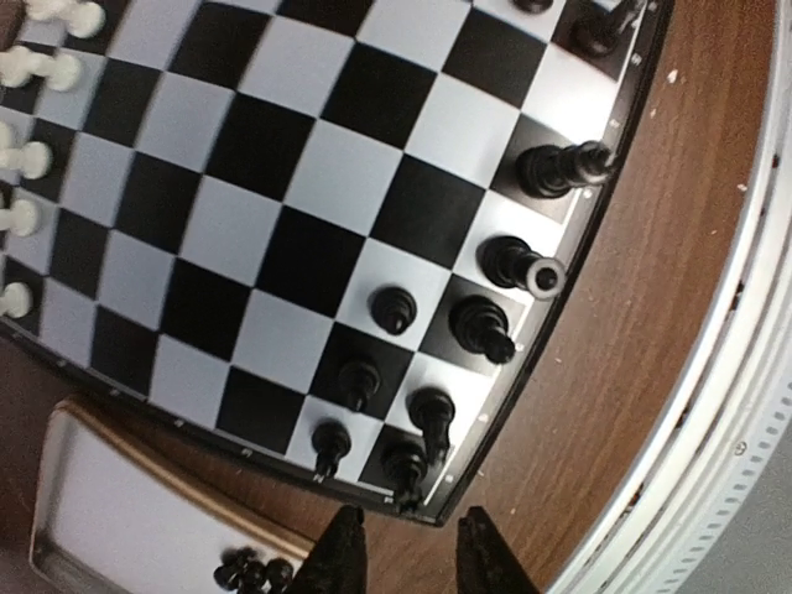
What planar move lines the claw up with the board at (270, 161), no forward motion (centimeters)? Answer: left 5 and up 8
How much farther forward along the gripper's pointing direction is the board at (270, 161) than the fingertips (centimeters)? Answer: 8
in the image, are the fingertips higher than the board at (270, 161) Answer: no
